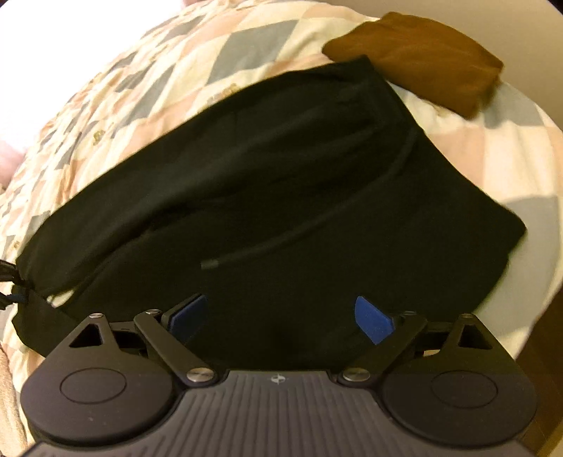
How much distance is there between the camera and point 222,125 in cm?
34.4

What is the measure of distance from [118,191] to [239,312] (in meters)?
0.297

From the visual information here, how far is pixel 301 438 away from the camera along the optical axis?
0.039 metres

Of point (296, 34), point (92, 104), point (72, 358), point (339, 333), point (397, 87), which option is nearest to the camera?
point (72, 358)

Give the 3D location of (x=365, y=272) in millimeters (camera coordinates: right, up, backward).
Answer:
(71, -27, -210)

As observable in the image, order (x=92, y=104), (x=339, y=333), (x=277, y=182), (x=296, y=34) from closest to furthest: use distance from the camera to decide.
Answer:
(x=339, y=333), (x=277, y=182), (x=296, y=34), (x=92, y=104)

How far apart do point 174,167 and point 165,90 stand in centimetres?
25.1

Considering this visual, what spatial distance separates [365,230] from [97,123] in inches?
27.24

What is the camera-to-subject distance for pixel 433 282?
18.0 centimetres

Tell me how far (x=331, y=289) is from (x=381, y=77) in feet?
0.957

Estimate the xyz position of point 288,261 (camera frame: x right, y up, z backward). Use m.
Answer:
(0.008, -0.019, -0.234)

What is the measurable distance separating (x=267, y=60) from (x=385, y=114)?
253 millimetres

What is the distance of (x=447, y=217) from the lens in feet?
0.649

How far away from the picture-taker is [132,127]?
44.2 centimetres

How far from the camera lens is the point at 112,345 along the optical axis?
0.063m

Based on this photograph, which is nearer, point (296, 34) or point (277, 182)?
point (277, 182)

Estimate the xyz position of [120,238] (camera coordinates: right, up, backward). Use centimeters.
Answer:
(-20.3, 0.1, -29.5)

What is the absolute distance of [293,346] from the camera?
0.655ft

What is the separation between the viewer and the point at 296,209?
251 millimetres

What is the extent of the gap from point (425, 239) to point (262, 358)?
0.169 m

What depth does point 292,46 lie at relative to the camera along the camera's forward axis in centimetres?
38.7

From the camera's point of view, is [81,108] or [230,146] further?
[81,108]

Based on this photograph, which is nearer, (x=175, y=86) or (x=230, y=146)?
(x=230, y=146)
